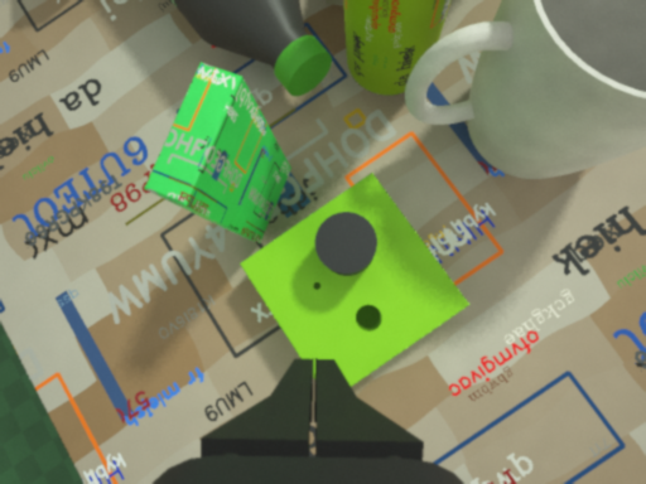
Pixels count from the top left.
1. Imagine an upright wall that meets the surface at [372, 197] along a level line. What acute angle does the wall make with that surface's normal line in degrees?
0
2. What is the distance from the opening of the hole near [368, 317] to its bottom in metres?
0.020
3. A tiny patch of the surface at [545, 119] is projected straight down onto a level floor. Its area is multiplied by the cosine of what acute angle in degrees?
89
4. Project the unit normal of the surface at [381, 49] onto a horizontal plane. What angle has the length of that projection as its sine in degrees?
90
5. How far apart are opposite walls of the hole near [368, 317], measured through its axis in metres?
0.014
